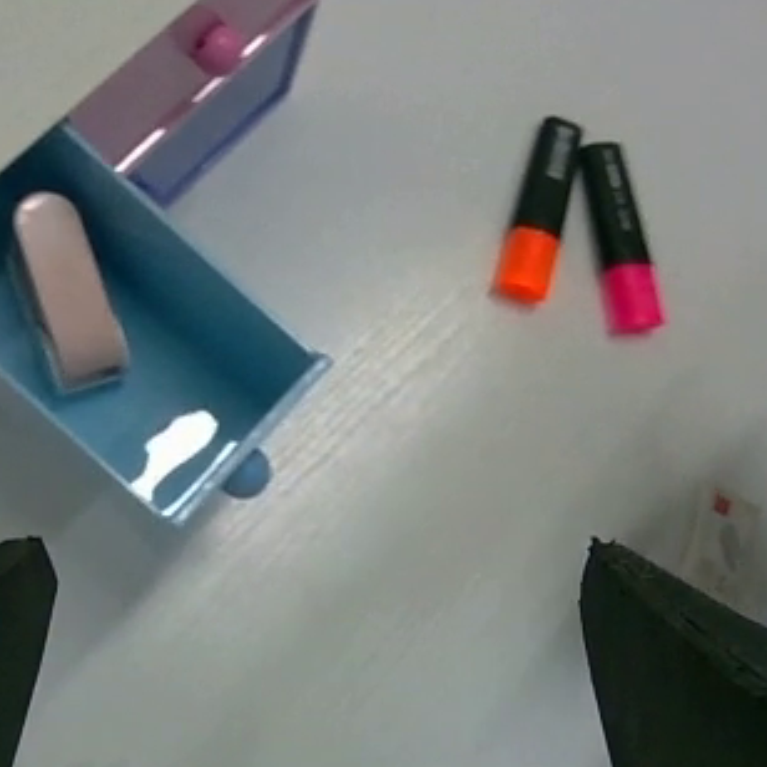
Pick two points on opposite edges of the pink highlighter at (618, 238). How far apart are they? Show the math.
True size: about 10.4 cm
Opposite edges: (600, 145), (637, 331)
Apparent size = sqrt((637 - 600)^2 + (331 - 145)^2) = 190 px
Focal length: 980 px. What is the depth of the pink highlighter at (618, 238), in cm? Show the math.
Distance = focal length * true size / apparent size = 980 * 10.4 / 190 = 53.6 cm
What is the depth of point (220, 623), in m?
0.436
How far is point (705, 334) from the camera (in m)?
0.524
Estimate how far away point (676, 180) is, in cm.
54.3
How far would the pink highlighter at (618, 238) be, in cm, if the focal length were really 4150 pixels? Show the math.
Distance = focal length * true size / apparent size = 4150 * 10.4 / 190 = 227.2 cm
